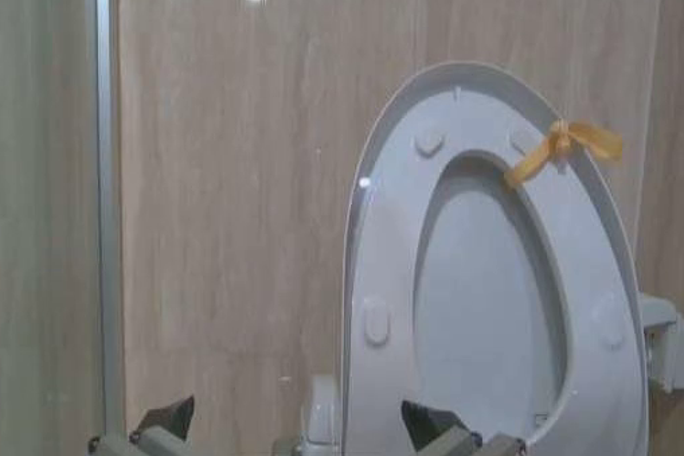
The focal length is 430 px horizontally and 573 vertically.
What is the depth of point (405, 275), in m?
0.536
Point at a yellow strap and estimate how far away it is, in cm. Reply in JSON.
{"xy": [605, 144], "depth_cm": 54.0}
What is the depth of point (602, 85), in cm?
83.7
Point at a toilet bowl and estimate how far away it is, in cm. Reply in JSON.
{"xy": [491, 296], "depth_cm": 59.0}
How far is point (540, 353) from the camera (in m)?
0.586
